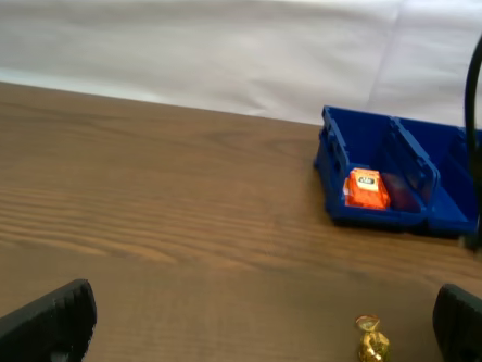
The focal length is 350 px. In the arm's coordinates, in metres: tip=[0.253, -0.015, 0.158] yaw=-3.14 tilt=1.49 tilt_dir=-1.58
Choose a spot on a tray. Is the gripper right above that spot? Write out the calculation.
Tray: pixel (335, 169)
Going straight down, the gripper lands: below the image
Offset right in the image: about 0.103 m
Offset up in the image: about 0.306 m
Image right, in the arm's axes = (cos(yaw), sin(yaw)) = (cos(-3.14), sin(-3.14)) = (-1.000, -0.002)
Image up, in the arm's axes = (-sin(yaw), cos(yaw)) = (0.002, -1.000)
Move = offset right * image right + offset up * image up = 0.103 * (-1.000, -0.002) + 0.306 * (0.002, -1.000) = (-0.102, -0.306) m
Goal = tip + move = (0.253, -0.015) + (-0.102, -0.306) = (0.151, -0.321) m
Distance to move = sqrt((-0.102)^2 + (-0.306)^2) = 0.323 m
Lined up (within 0.02 m)? 0.323 >= 0.02, so no
